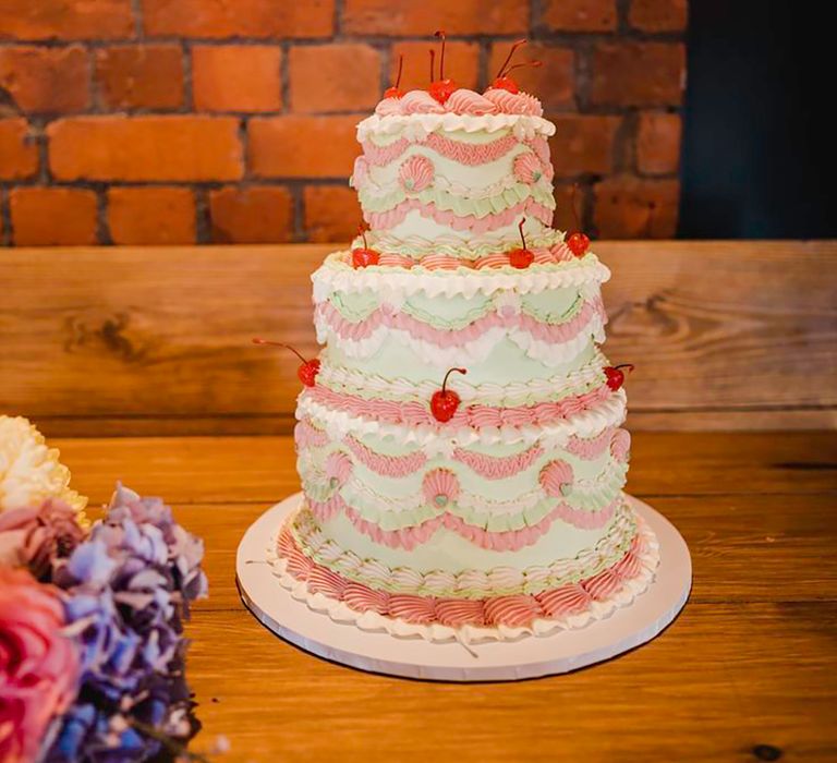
the wedding cake seen at [460, 394] measured width:
249 mm
the wedding cake seen at [460, 394] length:
431 mm
the wedding cake seen at [460, 394] depth:
1047 mm
closest to lens, the red brick seen at [145, 148] or the red cherry seen at [304, 367]:
the red cherry
the red brick seen at [145, 148] long side:
202 mm
